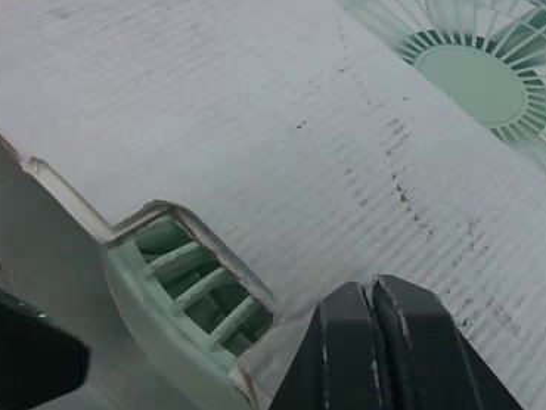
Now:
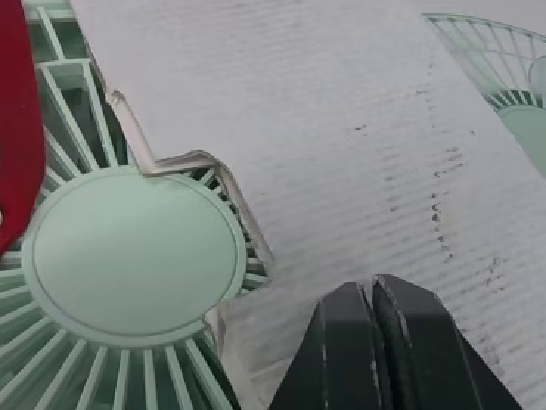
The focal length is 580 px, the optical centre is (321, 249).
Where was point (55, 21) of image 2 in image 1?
moved
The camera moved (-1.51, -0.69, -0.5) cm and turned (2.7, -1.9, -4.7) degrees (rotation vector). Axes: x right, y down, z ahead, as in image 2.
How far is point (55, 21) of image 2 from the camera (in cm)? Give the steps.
Match in image 1: it moved, so can't triangulate
Depth ≈ 12.9 cm
